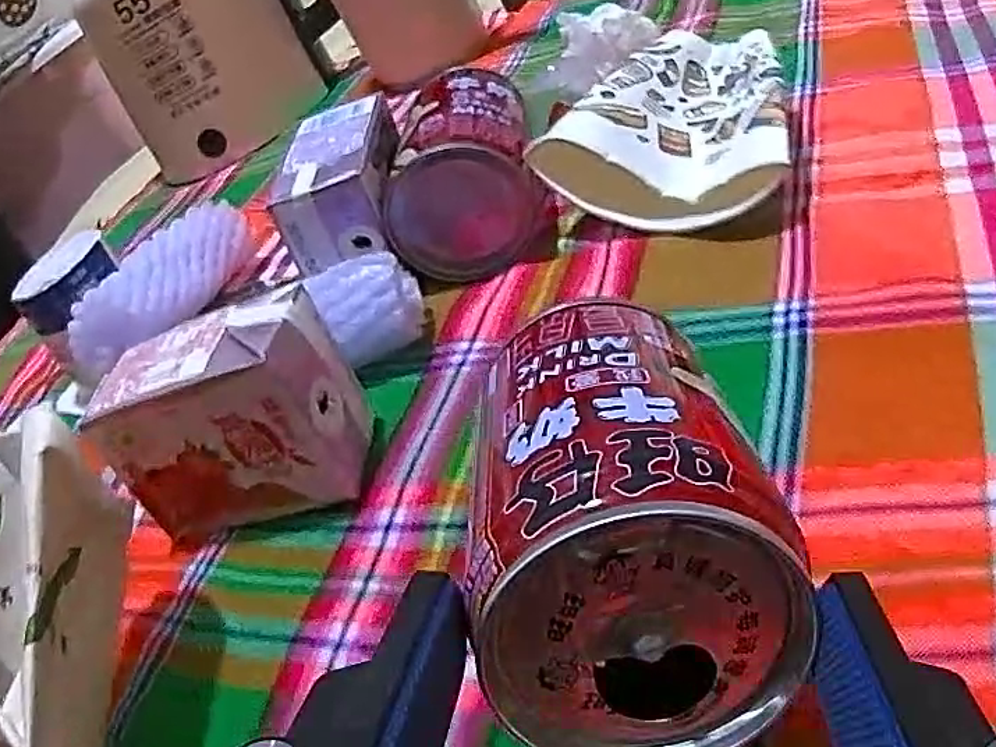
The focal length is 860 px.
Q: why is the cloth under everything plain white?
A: it isn't plain white, it's a multicoloured plaid.
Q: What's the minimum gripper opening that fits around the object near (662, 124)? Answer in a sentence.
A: The breadth of the object near (662, 124) is about 3.2 inches.
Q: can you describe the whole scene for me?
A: a colourful plaid cloth is spread out in bright light with used drink containers, white foam netting and a white patterned item with cutouts scattered on it. a gripper's two dark jaws come in from the bottom, on either side of a red can. some large pale containers stand at the back.
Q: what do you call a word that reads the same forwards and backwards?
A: a palindrome
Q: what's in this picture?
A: a gripper is around an opened red drink can on a bright plaid cloth, with cartons, foam netting and other odds and ends lying nearby.
